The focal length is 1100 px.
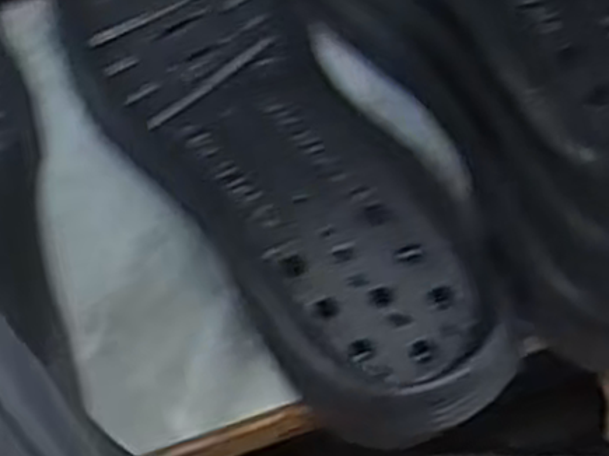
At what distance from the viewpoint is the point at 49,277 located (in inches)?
18.70

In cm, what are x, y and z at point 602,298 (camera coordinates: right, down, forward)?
(11.5, 2.7, 42.8)

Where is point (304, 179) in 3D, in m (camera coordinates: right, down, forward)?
(0.000, -0.021, 0.483)

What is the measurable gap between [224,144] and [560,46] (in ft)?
0.516

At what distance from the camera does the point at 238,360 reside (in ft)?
1.534

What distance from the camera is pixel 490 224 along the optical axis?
1.553 ft

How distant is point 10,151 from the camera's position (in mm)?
501

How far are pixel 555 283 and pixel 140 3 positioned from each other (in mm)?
245

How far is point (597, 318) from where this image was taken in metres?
0.438

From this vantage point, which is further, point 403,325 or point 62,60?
point 62,60

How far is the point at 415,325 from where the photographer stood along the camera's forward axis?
1.460 feet

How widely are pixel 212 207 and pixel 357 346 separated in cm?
9.3

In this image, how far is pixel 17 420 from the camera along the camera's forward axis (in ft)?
0.864

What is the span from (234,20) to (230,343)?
6.31 inches

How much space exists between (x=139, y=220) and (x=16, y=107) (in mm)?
85

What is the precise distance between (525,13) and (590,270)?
4.19 inches

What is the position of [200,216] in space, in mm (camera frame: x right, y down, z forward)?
(-45, -5, 485)

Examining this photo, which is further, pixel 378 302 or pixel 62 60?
pixel 62 60

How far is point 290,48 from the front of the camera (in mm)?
516

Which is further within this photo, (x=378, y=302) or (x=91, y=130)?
(x=91, y=130)

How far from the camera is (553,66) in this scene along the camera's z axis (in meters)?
0.417
